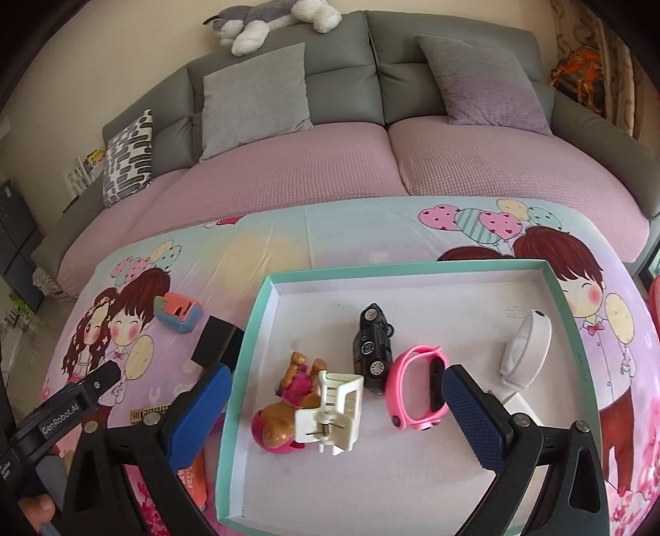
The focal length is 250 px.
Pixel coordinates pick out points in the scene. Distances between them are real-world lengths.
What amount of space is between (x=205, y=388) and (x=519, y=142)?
0.775 meters

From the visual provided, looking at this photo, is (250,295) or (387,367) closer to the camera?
(387,367)

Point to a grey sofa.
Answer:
(371, 62)

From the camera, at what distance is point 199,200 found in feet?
1.651

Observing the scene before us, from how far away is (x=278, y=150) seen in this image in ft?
1.894

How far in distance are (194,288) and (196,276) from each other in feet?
0.071

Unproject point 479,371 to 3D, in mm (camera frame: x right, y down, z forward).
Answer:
(118, 66, 175)

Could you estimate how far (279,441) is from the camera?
0.140 meters

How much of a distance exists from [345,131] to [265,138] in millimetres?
255

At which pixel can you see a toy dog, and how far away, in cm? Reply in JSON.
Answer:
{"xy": [285, 407], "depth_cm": 15.8}

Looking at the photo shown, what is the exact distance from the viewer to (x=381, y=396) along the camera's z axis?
0.182m

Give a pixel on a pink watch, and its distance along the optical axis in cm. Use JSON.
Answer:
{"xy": [417, 383], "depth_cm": 18.2}

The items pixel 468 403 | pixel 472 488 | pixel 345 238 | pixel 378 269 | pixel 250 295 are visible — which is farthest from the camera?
pixel 345 238

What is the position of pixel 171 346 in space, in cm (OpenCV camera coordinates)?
(-19.6, 6.6, 25.4)

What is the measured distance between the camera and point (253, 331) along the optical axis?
8.57 inches

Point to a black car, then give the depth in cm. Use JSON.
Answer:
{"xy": [373, 351], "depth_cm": 17.6}

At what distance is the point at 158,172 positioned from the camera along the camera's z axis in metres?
0.859

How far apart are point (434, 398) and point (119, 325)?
16.83 inches

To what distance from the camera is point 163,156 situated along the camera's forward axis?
32.46 inches

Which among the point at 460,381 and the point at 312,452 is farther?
the point at 312,452

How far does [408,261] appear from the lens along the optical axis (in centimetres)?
26.3

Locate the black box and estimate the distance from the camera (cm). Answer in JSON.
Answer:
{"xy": [217, 342], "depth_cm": 21.8}

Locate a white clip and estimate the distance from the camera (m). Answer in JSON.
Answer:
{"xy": [334, 407], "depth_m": 0.142}
